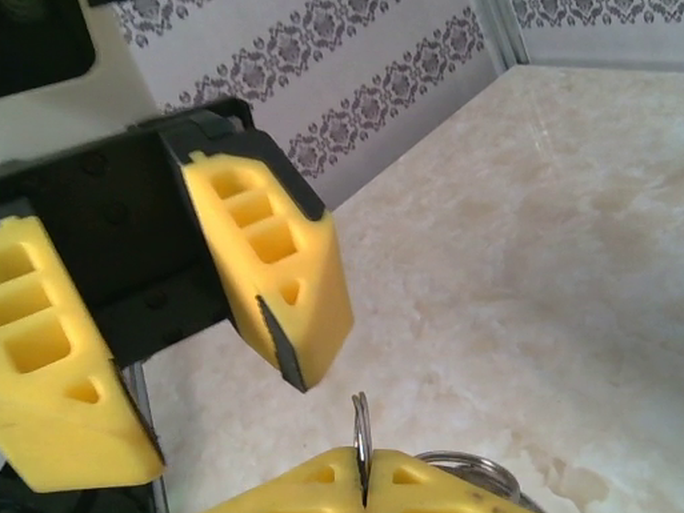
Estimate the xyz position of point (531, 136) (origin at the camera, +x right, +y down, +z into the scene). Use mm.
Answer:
(231, -146, 635)

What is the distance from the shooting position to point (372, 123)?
799 mm

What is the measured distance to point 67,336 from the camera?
10.4cm

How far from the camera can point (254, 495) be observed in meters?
0.073

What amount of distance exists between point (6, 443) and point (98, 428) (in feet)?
0.075

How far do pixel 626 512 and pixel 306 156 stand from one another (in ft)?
1.990

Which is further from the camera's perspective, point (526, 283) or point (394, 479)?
point (526, 283)

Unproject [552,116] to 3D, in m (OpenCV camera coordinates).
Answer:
(0.260, -0.173, 0.643)

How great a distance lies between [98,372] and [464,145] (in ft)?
2.175

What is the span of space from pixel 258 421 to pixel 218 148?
421 mm

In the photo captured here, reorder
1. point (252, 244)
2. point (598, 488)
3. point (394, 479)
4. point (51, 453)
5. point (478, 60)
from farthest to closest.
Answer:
point (478, 60) > point (598, 488) > point (252, 244) > point (51, 453) > point (394, 479)

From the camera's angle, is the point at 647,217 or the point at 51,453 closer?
the point at 51,453

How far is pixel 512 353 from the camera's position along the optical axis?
0.414 metres

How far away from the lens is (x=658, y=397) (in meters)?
0.327

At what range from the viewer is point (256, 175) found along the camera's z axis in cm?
13.5

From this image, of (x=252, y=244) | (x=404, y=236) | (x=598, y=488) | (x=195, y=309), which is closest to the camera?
(x=252, y=244)

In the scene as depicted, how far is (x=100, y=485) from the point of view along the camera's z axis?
10.2cm

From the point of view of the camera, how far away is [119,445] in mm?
93

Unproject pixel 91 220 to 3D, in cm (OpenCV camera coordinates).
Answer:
(-6.9, -1.0, 14.8)

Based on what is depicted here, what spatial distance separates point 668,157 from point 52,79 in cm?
51.9

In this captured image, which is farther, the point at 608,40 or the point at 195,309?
the point at 608,40

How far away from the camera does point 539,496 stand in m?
0.321

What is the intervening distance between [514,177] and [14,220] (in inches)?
21.48
